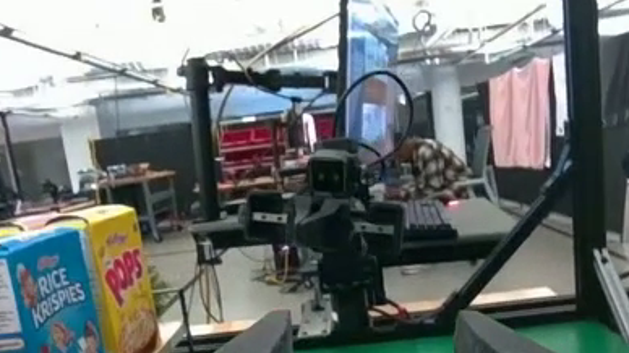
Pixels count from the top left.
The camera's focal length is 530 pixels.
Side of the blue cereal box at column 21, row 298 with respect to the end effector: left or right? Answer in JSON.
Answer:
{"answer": "left"}
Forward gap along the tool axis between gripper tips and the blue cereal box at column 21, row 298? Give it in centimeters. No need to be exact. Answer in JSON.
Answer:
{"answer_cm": 16}
